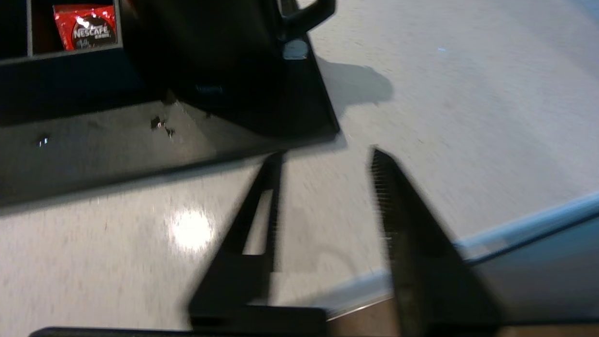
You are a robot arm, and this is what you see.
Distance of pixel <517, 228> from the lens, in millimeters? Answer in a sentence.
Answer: Looking through the camera, pixel <517, 228> is about 270 millimeters away.
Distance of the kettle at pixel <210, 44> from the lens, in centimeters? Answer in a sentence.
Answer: From where the picture was taken, the kettle at pixel <210, 44> is about 26.0 centimeters away.
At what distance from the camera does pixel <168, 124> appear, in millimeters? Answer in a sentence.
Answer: The range from the camera to pixel <168, 124> is 308 millimeters.
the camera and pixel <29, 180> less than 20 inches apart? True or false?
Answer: True.
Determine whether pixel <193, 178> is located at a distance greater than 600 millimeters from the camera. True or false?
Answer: False.
